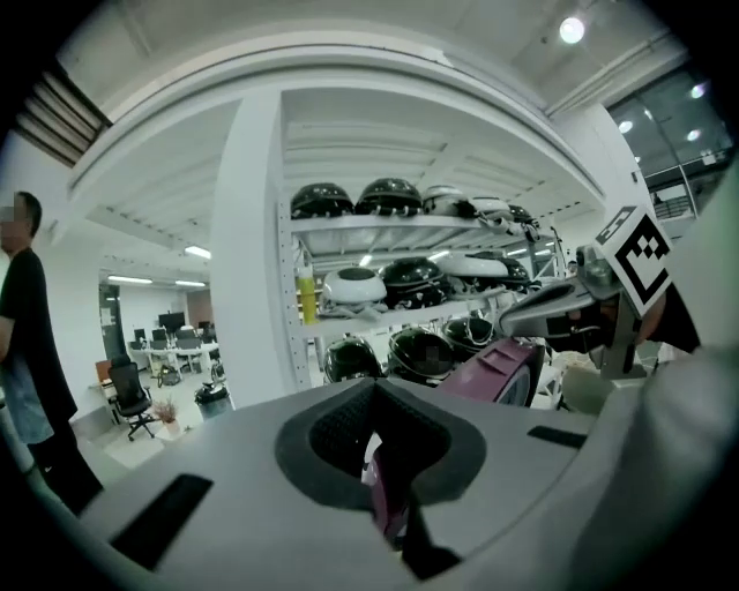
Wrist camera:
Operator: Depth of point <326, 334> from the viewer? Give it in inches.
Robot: 25.4in or so.
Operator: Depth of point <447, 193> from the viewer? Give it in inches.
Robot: 30.8in or so.
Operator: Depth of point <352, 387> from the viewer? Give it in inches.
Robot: 3.8in or so.
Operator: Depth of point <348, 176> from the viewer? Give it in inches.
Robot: 68.3in or so.
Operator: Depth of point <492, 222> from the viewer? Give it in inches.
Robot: 31.0in or so.
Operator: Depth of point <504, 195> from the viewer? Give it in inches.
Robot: 88.4in or so.
